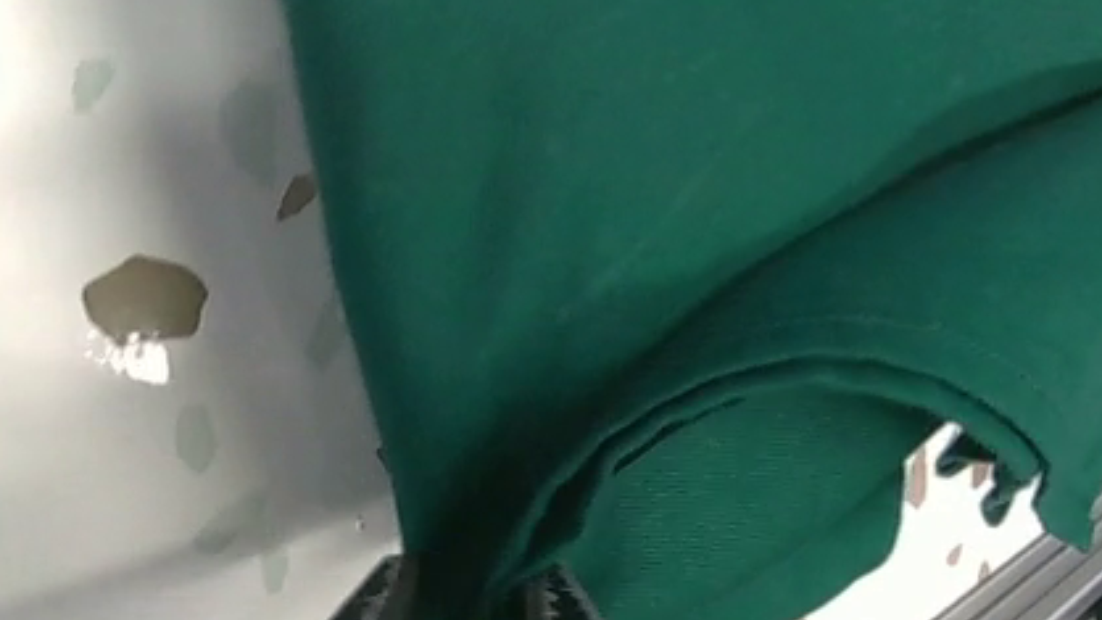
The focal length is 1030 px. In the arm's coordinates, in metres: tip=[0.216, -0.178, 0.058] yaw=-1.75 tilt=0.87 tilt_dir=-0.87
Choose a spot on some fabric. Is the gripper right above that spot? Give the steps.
Fabric: at (726, 149)
Spot straight below the gripper: (474, 563)
Offset right in the image ≈ 0.052 m
Offset up in the image ≈ 0.059 m
Image right, in the arm's axes = (cos(yaw), sin(yaw)) = (cos(-1.75), sin(-1.75)) = (-0.178, -0.984)
Image up, in the arm's axes = (-sin(yaw), cos(yaw)) = (0.984, -0.178)
Move = offset right × image right + offset up × image up = 0.052 × (-0.178, -0.984) + 0.059 × (0.984, -0.178) = (0.049, -0.062) m
Goal = tip + move = (0.216, -0.178) + (0.049, -0.062) = (0.265, -0.240) m
Length of the move = √(0.049² + (-0.062)²) = 0.079 m
Lined up (within 0.02 m)? 0.079 ≥ 0.02, so no
